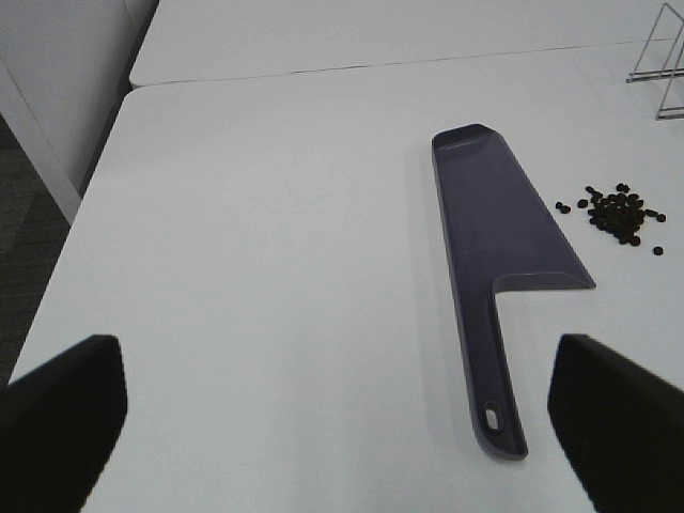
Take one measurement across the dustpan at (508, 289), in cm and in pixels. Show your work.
Physical size ~ 11.9 cm
Opposite edges: (454, 298), (591, 277)
Size in the image = sqrt((591 - 454)**2 + (298 - 277)**2) = 139 px
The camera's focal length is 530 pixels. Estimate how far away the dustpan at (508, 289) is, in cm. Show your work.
Distance from the camera = focal length * physical size / size in the image = 530 * 11.9 / 139 = 45.4 cm
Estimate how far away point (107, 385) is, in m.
0.111
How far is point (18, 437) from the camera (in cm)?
8.2
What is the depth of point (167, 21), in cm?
81.3
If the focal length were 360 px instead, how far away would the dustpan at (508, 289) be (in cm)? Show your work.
Distance from the camera = focal length * physical size / size in the image = 360 * 11.9 / 139 = 30.8 cm
